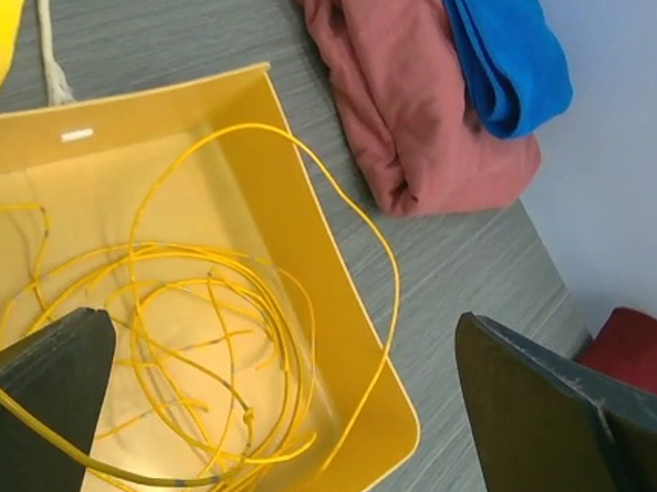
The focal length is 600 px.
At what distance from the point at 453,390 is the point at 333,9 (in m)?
0.26

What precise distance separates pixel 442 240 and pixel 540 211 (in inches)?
6.00

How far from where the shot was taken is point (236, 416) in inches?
11.61

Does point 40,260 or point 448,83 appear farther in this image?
point 448,83

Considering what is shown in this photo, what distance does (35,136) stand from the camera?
23.1cm

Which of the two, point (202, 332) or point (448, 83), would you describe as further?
point (448, 83)

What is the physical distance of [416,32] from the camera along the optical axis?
1.207ft

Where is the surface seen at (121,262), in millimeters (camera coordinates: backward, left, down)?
(-277, 97, 8)

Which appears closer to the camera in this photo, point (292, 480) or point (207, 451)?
point (207, 451)

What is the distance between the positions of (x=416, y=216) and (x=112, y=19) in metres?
0.21

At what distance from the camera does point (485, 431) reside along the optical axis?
0.422 feet

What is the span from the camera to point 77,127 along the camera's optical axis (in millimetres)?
240

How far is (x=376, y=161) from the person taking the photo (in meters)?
0.38

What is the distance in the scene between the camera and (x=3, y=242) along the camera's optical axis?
0.818 feet

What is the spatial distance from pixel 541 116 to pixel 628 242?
17.2 centimetres

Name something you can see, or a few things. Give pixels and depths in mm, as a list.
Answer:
- yellow bin (344,280): 289 mm

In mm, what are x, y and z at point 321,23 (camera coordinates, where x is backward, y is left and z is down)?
(-382, 5, -141)

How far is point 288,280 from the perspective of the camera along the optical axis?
322mm
